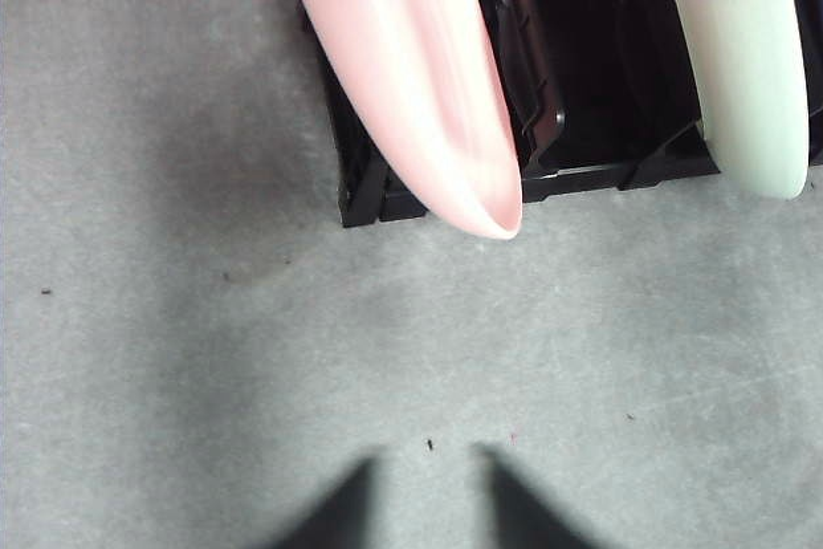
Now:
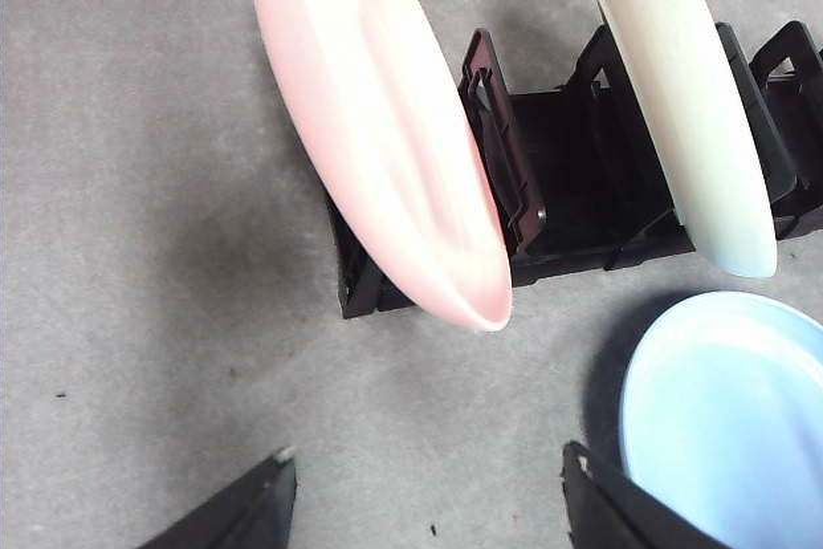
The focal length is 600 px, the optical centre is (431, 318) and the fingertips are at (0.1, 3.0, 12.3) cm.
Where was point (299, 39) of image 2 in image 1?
out of view
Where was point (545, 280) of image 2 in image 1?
[555, 197]
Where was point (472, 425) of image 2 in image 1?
[473, 343]
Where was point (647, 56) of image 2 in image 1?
out of view
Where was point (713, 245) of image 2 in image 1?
[741, 160]
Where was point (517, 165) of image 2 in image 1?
[536, 62]
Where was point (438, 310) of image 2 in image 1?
[450, 217]
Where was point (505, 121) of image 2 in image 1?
[525, 13]
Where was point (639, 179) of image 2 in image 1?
[663, 89]
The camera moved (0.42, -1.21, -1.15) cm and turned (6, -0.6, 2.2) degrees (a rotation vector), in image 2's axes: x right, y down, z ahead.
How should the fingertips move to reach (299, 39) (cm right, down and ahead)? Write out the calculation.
In image 1: out of view, so can't triangulate
Depth by eye ≈ 15.6 cm
Right of the camera = (x - centre x) * depth / focal length = (299 - 431) * 15.6 / 600 = -3.4 cm
Down from the camera = (y - centre y) * depth / focal length = (39 - 318) * 15.6 / 600 = -7.3 cm
From the fingertips = (right, down, depth) - fingertips = (-3.4, -7.3, 15.6) - (0.1, 3.0, 12.3) = (-3.5, -10.3, 3.3) cm
Between the fingers? no
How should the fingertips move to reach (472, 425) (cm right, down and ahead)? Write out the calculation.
In image 1: (473, 343)
Lens distortion: small
Without the rotation = (473, 343) rotated by (-6, 0.6, -2.2) degrees = (482, 405)
Shift in y = 405 - 425 = -20 px
Pixels from centre = 405 - 318 = 87 px
Depth = (focal length * move down - pixels from centre * move ahead) / shift = (600 * (-1.21) - 87 * (-1.15)) / (-20) = (-726 - (-100.05)) / (-20) = -625.95 / (-20) = 31.3 cm
Right of the camera = (x - centre x) * depth / focal length = (472 - 431) * 31.3 / 600 = 2.1 cm
Down from the camera = (y - centre y) * depth / focal length = (425 - 318) * 31.3 / 600 = 5.6 cm
From the fingertips = (right, down, depth) - fingertips = (2.1, 5.6, 31.3) - (0.1, 3.0, 12.3) = (2.0, 2.6, 19.0) cm
Between the fingers? no
